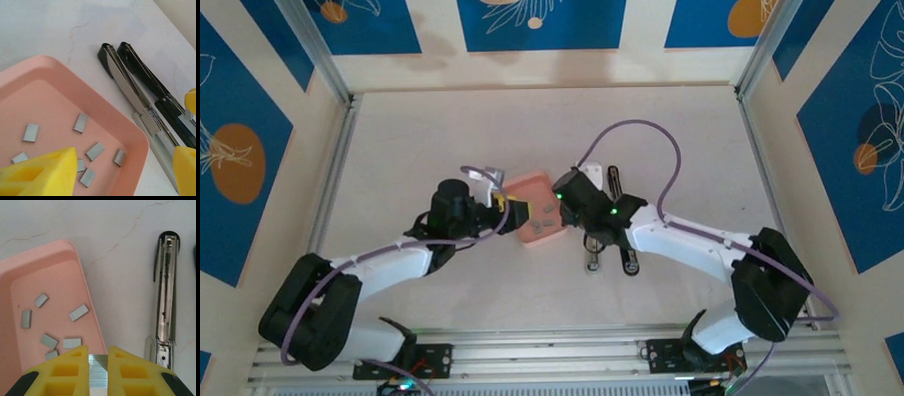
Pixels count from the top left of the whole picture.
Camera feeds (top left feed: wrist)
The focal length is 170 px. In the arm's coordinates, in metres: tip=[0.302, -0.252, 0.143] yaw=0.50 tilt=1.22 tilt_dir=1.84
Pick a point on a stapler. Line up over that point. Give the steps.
Stapler: at (131, 92)
Where the gripper would land: (63, 193)
Error right in the picture ≈ 0.073 m
Error up in the picture ≈ 0.150 m
Picture right, in the arm's axes = (cos(yaw), sin(yaw)) = (cos(0.50), sin(0.50)) = (0.878, 0.479)
Picture up, in the arm's axes = (-sin(yaw), cos(yaw)) = (-0.479, 0.878)
Move = error right × picture right + error up × picture up = 0.073 × (0.878, 0.479) + 0.150 × (-0.479, 0.878) = (-0.008, 0.167) m
New position = tip + move = (0.302, -0.252) + (-0.008, 0.167) = (0.294, -0.085) m
Length of the move = √((-0.008)² + 0.167²) = 0.167 m
Lined up to begin with (within 0.02 m)? 0.167 ≥ 0.02, so no
